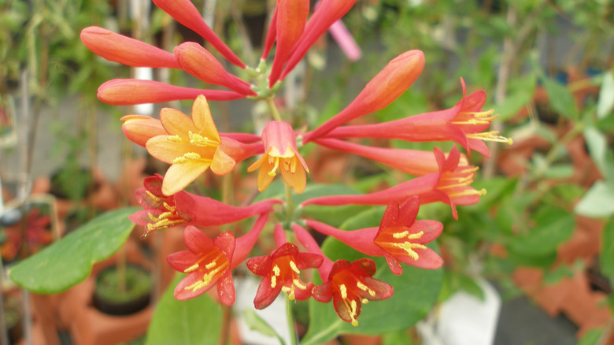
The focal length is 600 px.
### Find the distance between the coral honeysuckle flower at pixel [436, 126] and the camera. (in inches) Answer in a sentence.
From where the picture was taken, the coral honeysuckle flower at pixel [436, 126] is about 6.4 in away.

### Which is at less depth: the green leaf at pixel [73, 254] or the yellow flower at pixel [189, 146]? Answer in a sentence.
Between the green leaf at pixel [73, 254] and the yellow flower at pixel [189, 146], the one that comes first in depth is the yellow flower.

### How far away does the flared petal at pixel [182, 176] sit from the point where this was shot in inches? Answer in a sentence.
The flared petal at pixel [182, 176] sits 5.5 in from the camera.

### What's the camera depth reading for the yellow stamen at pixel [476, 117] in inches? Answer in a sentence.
The yellow stamen at pixel [476, 117] sits 6.7 in from the camera.

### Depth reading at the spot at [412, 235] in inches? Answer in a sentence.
From the lens, the spot at [412, 235] is about 6.0 in away.

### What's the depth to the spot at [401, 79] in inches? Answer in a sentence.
The spot at [401, 79] lies at roughly 6.0 in from the camera.

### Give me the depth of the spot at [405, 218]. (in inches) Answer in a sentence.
The spot at [405, 218] has a depth from the camera of 5.8 in.

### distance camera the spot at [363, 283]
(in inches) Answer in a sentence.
The spot at [363, 283] appears at a camera distance of 5.9 in.

